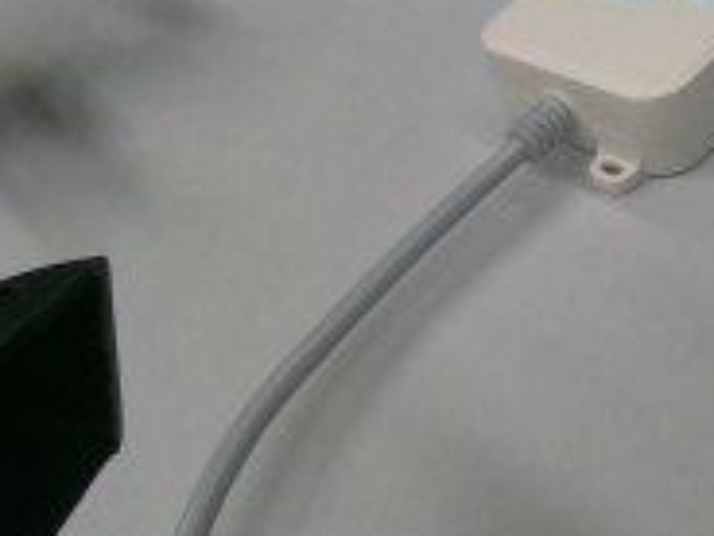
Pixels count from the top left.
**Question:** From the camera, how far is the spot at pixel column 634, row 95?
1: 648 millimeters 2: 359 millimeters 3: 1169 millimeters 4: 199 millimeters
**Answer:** 4

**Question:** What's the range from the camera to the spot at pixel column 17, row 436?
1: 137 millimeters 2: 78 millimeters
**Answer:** 2

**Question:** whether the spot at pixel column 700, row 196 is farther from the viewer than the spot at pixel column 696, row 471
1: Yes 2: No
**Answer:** 1

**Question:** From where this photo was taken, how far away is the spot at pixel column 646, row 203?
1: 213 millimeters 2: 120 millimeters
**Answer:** 1

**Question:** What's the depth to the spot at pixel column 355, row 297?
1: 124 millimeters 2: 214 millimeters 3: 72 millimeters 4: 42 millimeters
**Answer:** 2

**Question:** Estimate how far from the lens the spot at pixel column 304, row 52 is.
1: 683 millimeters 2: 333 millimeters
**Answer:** 2

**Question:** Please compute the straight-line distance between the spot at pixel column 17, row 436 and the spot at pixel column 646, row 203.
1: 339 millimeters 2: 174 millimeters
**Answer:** 2

